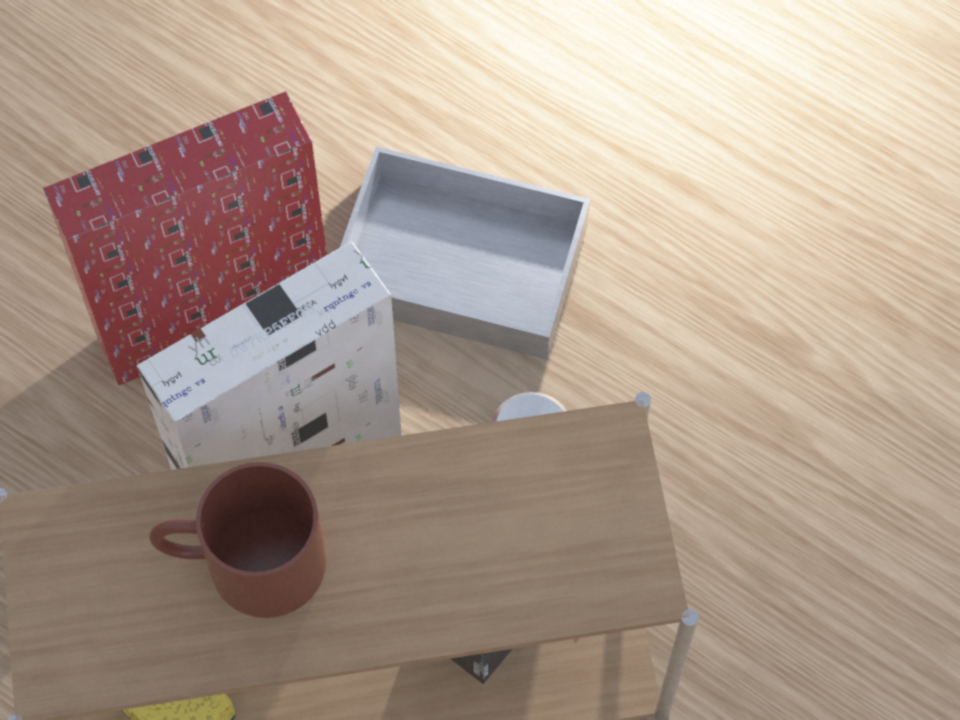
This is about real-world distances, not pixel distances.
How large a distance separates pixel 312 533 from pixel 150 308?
1.294 feet

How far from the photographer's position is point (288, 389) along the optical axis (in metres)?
1.593

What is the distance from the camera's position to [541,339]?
6.046 ft

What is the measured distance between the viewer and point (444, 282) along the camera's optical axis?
6.248ft

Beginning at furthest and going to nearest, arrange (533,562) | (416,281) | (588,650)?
(416,281), (588,650), (533,562)

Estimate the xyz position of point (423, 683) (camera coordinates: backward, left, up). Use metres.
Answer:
(-1.742, 0.046, -0.263)

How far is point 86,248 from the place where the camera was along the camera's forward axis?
1.646 meters

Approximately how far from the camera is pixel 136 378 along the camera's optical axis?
6.124ft

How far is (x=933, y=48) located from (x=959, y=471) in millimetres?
429

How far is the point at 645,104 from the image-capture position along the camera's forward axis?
6.522 ft

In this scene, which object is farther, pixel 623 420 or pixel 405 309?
pixel 405 309

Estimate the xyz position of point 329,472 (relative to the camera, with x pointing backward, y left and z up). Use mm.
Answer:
(-1562, 110, -82)

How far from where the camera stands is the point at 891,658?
176.1 centimetres

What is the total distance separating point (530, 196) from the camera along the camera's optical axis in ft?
6.264

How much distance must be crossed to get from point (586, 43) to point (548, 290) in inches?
10.45

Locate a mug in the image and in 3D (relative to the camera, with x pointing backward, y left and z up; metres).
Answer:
[255,538], at (-1.535, 0.161, -0.128)

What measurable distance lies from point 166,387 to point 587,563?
12.84 inches

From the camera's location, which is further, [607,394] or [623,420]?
[607,394]
